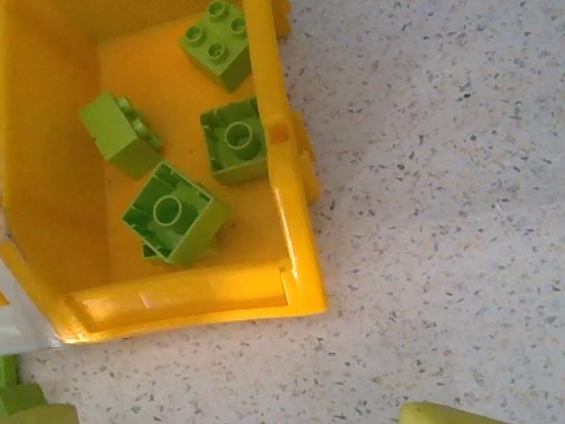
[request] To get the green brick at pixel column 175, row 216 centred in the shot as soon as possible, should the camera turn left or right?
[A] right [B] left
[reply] B
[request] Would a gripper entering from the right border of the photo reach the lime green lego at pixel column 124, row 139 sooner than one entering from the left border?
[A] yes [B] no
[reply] B
